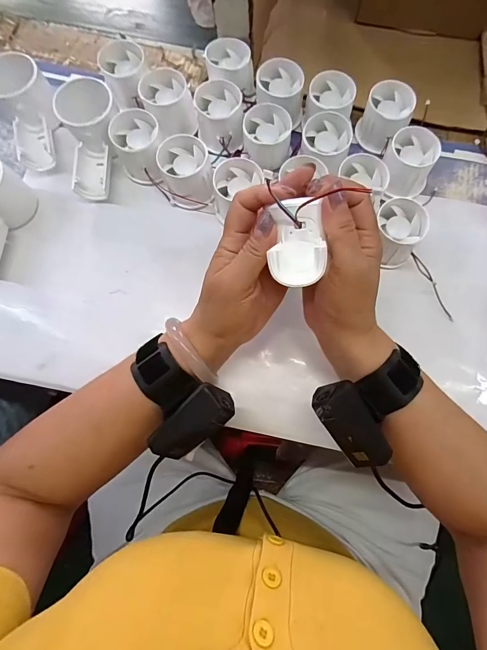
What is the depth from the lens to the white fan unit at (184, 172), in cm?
36.6
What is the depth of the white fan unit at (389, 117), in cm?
39.1
